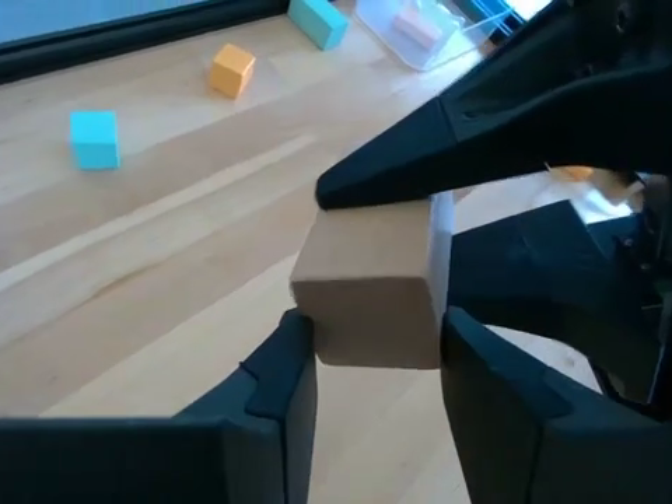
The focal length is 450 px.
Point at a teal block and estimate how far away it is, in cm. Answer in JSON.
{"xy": [93, 123], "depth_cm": 32.7}
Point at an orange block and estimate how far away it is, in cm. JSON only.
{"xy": [233, 62], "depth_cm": 40.7}
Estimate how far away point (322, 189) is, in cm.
11.2
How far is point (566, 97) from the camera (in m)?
0.09
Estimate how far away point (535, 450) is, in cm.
6.1
